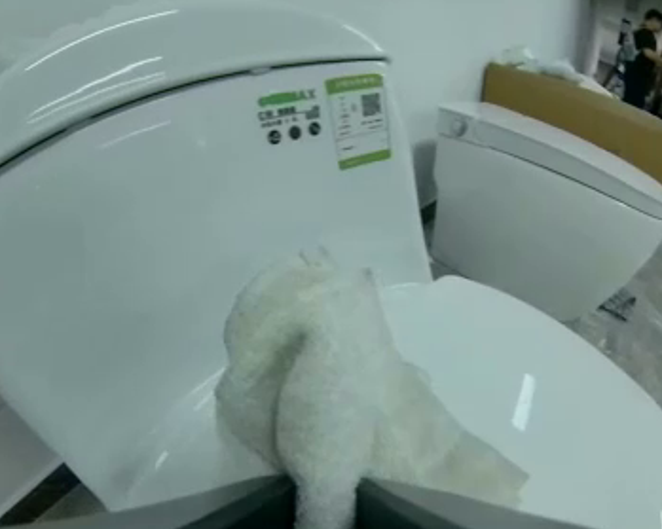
### Can you tell me whether the spot at pixel (x=475, y=270) or the spot at pixel (x=549, y=251) is closer to the camera?
The spot at pixel (x=549, y=251)

### What is the depth value of the spot at pixel (x=217, y=319)?
20.4 cm

### Checking: how far is the spot at pixel (x=74, y=408) from my camera right now?
13.1 cm

### The spot at pixel (x=490, y=196) or the spot at pixel (x=382, y=220): which one is farther away from the camera?
The spot at pixel (x=490, y=196)

### Tell me how far into the scene the spot at pixel (x=541, y=334) sits, measured from the camera.
18.3 cm

